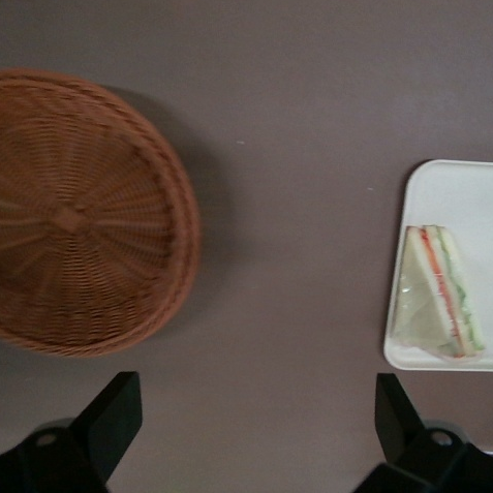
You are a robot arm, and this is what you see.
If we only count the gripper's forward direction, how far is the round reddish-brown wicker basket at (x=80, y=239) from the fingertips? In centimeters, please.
approximately 28.3 cm
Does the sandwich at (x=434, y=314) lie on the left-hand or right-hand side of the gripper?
right
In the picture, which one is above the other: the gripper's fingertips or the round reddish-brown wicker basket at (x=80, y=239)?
the round reddish-brown wicker basket at (x=80, y=239)
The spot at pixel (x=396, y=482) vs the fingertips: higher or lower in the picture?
lower
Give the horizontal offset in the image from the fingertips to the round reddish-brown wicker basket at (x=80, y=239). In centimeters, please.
21.8 cm to the left
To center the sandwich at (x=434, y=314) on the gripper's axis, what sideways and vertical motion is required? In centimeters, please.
16.5 cm to the right, 5.8 cm down
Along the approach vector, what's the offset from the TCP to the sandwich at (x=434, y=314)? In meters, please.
approximately 0.252 m
